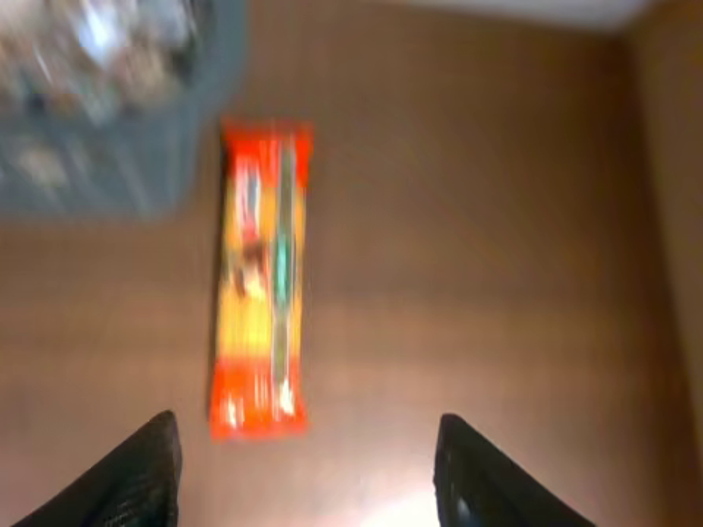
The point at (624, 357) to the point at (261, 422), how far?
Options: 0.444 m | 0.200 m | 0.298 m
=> 0.444 m
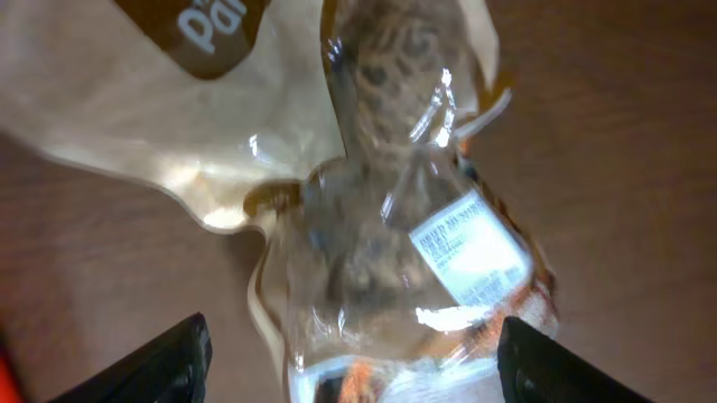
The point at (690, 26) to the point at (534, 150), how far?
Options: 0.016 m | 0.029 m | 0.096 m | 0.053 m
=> 0.096 m
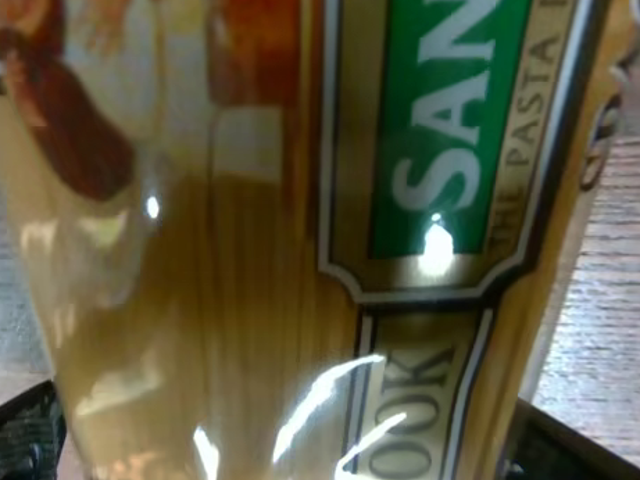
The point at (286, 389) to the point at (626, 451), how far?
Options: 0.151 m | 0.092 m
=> 0.092 m
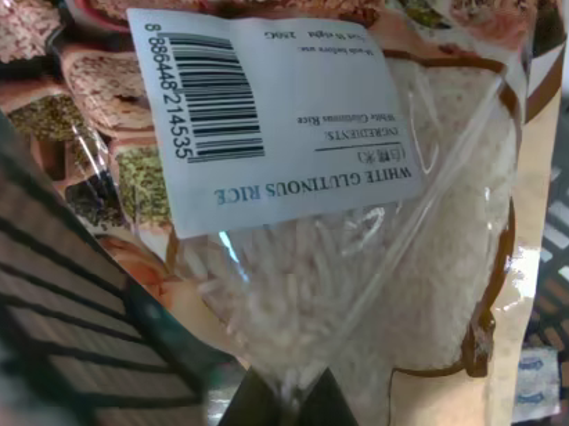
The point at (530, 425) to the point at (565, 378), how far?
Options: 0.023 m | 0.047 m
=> 0.047 m
